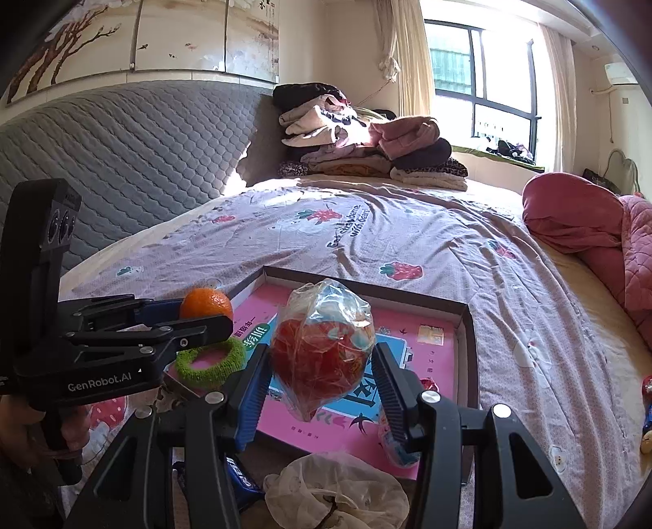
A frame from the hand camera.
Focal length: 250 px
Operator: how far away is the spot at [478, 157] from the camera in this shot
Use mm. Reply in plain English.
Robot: The camera sees the spot at [478, 157] at a depth of 2023 millimeters.
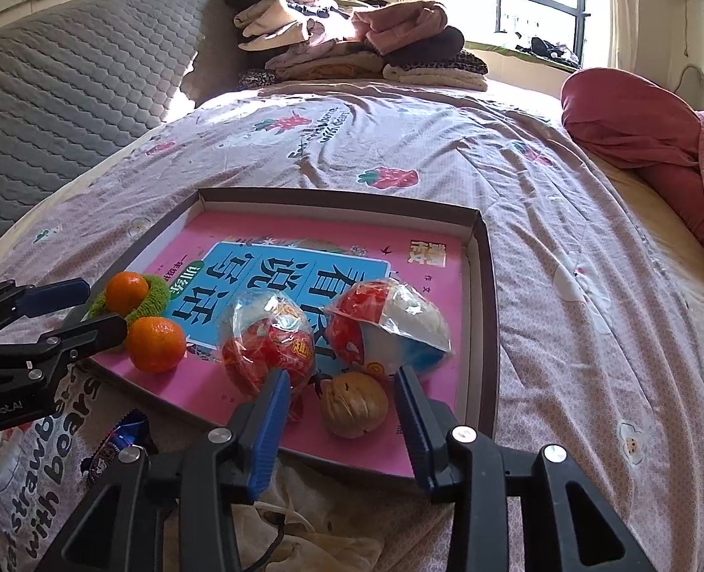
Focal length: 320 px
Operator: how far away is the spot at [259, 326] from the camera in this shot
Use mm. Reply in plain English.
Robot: The camera sees the spot at [259, 326] at a depth of 142 millimeters.
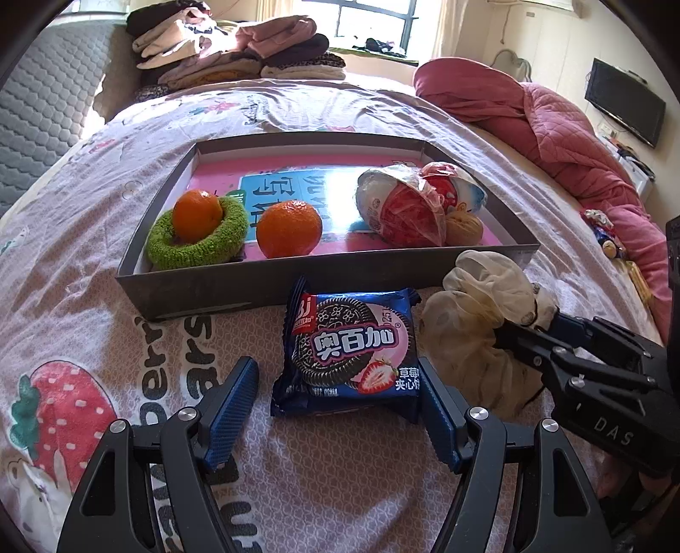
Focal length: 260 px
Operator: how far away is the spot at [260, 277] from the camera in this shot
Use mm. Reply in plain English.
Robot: The camera sees the spot at [260, 277] at a depth of 129 millimeters.
